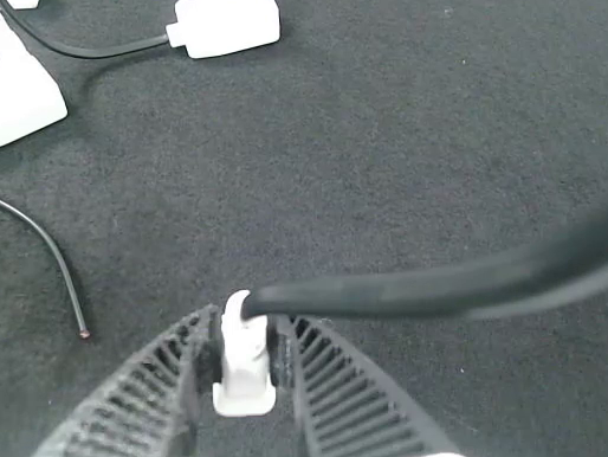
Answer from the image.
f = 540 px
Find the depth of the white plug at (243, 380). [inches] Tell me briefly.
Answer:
The camera sees the white plug at (243, 380) at a depth of 4.9 inches.
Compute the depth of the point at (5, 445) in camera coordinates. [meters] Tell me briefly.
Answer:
The range from the camera to the point at (5, 445) is 0.183 meters.
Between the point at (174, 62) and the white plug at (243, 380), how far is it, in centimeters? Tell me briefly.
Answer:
From the white plug at (243, 380) to the point at (174, 62) it is 19.2 centimeters.
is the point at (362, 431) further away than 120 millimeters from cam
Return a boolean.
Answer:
False
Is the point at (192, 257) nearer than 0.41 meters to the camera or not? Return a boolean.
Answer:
True
